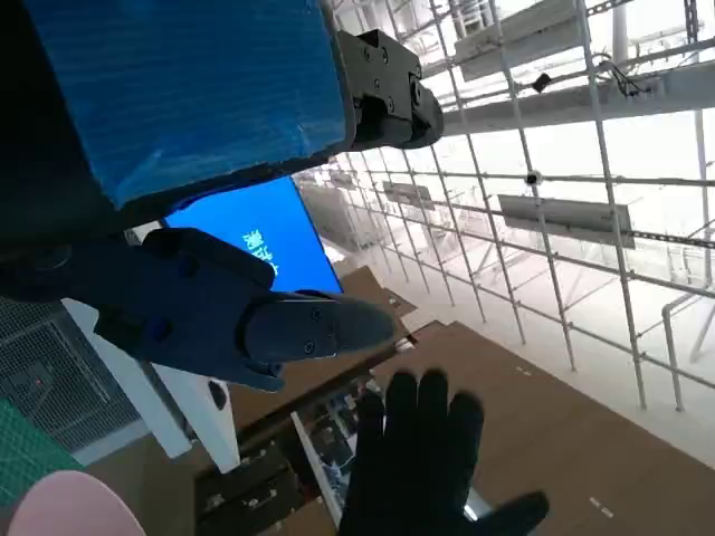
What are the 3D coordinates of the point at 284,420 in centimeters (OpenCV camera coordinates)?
(-58.0, 120.9, 353.5)

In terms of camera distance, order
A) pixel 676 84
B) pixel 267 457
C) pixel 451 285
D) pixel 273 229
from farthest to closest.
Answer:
pixel 451 285
pixel 267 457
pixel 676 84
pixel 273 229

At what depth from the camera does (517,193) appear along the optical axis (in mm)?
3807

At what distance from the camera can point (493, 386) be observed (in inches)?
121.25

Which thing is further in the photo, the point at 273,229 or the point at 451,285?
the point at 451,285

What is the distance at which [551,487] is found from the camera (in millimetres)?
2334

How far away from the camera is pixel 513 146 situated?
3.65 metres

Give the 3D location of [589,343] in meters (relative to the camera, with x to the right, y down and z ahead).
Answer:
(1.816, 0.564, 3.389)

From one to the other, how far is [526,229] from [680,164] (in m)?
1.42

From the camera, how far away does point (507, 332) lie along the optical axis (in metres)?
3.99

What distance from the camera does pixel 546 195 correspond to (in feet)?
11.61

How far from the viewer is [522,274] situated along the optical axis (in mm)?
4099

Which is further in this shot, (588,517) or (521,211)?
(521,211)

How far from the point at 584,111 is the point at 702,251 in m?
1.12

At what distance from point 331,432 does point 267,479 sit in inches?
23.21

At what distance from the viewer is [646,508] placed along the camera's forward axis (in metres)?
2.13

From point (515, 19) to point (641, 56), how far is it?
0.91 m

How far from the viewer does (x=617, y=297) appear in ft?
10.67

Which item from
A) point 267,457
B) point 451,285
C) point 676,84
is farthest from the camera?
point 451,285

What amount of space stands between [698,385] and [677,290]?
60.6cm

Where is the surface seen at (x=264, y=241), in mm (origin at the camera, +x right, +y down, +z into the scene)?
(-232, -74, 1111)

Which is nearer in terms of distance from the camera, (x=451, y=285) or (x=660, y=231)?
(x=660, y=231)

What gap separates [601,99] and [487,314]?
2310 millimetres
